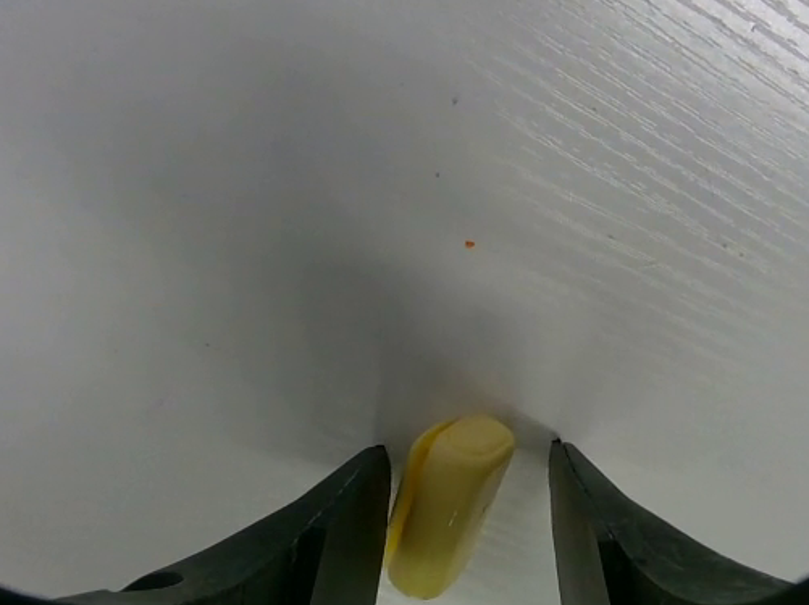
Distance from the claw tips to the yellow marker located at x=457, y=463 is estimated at 1.7cm.
